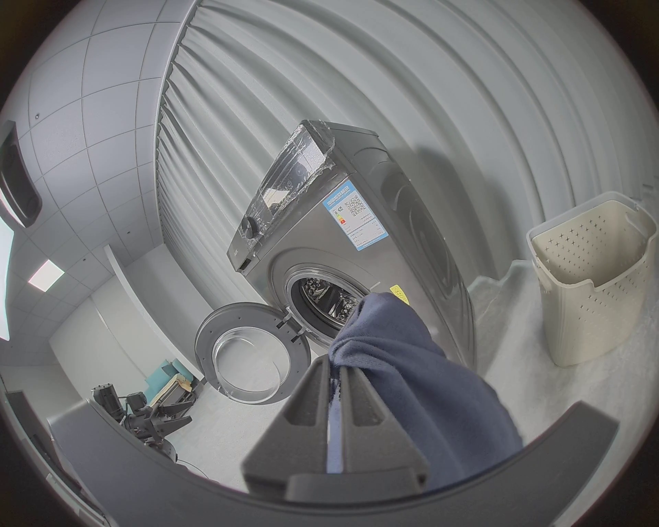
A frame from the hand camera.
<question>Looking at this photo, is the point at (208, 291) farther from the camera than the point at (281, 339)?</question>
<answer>Yes</answer>
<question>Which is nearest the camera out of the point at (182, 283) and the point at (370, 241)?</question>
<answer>The point at (370, 241)</answer>
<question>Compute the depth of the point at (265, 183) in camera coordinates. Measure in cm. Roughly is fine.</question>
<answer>35 cm</answer>
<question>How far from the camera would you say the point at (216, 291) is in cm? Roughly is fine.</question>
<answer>257 cm</answer>
